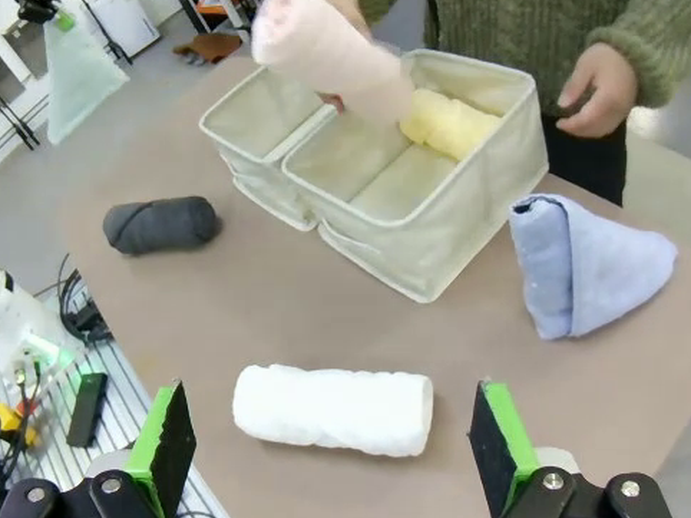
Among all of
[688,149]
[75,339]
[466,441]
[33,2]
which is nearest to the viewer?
[466,441]

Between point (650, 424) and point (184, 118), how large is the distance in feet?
3.40

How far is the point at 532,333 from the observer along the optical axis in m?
0.55

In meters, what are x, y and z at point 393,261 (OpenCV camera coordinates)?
(0.054, 0.003, 0.582)

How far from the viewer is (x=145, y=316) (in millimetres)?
767

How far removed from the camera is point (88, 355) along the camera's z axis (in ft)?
3.16

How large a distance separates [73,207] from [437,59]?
0.83 metres

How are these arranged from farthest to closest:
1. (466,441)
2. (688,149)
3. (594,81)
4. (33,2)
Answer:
(688,149), (33,2), (466,441), (594,81)

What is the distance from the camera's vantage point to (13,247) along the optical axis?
8.930 feet

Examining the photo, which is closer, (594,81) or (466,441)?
(594,81)

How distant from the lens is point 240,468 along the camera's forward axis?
1.867 ft

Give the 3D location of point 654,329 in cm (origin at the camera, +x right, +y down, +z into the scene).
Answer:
(34.2, 7.8, 50.1)

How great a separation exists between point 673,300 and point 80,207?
1.09 m

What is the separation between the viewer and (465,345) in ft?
1.88

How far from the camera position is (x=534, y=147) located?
24.29 inches

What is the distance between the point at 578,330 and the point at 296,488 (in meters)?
0.35

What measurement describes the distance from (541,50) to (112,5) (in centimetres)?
393.2

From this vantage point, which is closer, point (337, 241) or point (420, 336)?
point (420, 336)

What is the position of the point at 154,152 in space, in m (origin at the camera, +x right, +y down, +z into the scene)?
(-0.407, -0.227, 1.042)

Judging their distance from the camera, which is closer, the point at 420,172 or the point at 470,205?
the point at 470,205

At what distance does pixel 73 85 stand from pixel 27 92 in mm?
3731

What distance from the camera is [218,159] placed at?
36.97 inches

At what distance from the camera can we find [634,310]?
1.715 ft
